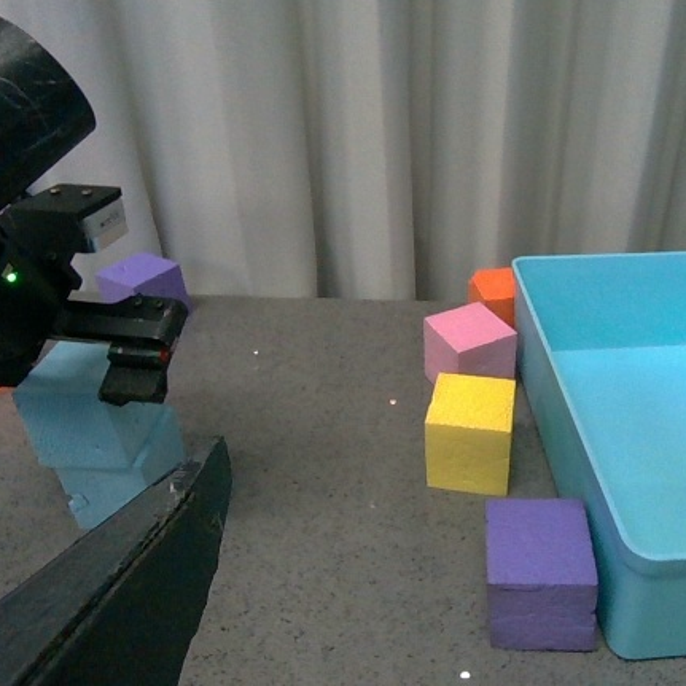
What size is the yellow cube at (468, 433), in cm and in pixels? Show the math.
Physical span ≈ 8.2 cm
Opposite edges: (464, 491), (472, 376)
Span in the image = √((472 − 464)² + (491 − 376)²) = 115 px
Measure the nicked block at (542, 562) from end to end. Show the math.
Physical span ≈ 8.0 cm
Opposite edges: (542, 500), (542, 650)
Span in the image = 650 − 500 = 150 px
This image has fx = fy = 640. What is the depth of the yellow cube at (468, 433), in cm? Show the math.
Depth = focal length × physical span ÷ span in the image = 640 × 8.2 ÷ 115 = 45.6 cm
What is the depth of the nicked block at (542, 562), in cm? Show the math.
Depth = focal length × physical span ÷ span in the image = 640 × 8.0 ÷ 150 = 34.1 cm
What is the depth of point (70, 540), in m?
0.423
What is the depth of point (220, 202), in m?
0.664
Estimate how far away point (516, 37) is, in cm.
57.9
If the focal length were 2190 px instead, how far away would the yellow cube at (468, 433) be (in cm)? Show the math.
Depth = focal length × physical span ÷ span in the image = 2190 × 8.2 ÷ 115 = 156.2 cm
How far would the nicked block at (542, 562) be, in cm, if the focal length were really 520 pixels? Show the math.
Depth = focal length × physical span ÷ span in the image = 520 × 8.0 ÷ 150 = 27.7 cm
